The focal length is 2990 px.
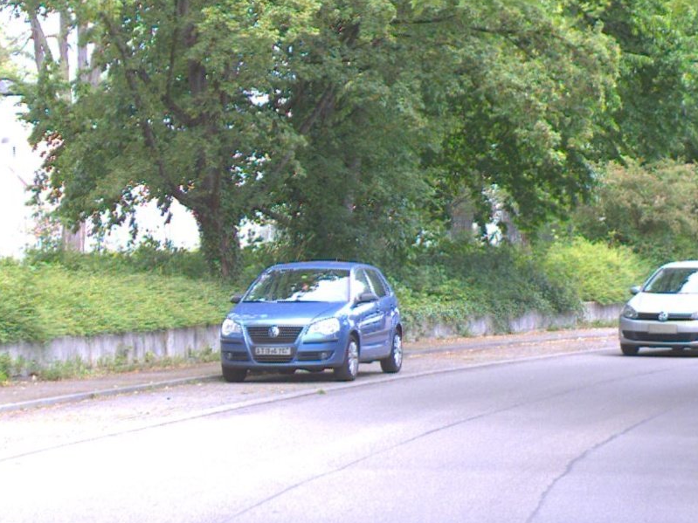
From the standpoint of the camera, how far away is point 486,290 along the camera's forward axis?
53220 millimetres

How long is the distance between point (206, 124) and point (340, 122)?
250 inches

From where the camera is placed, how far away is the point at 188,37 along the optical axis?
4847 centimetres

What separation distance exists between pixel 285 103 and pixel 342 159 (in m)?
2.12

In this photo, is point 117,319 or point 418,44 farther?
point 418,44

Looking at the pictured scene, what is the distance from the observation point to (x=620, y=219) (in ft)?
216

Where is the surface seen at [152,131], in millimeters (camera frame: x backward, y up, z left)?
(-44777, 1937, 2938)

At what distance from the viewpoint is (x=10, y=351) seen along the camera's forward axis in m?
35.0

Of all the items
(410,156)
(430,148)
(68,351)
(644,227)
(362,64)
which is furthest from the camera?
(644,227)

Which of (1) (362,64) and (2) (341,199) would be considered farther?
(2) (341,199)

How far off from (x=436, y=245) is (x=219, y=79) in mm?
7103

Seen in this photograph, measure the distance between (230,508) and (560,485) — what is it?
294 cm

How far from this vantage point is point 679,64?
179 ft

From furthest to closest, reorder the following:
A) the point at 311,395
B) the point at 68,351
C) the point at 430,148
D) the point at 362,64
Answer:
the point at 430,148
the point at 362,64
the point at 68,351
the point at 311,395

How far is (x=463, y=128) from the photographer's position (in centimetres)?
4860

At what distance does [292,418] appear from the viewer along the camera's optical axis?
29.3 meters

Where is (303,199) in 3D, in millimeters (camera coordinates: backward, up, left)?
(-48775, 1004, 744)

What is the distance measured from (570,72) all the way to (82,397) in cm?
1494

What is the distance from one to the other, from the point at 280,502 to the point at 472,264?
111ft

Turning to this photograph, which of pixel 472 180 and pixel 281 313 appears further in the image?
pixel 472 180

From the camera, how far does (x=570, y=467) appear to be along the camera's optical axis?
2302cm

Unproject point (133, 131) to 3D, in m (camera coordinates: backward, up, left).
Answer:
(-44.69, 1.93, 3.22)

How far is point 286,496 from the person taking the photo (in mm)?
19608
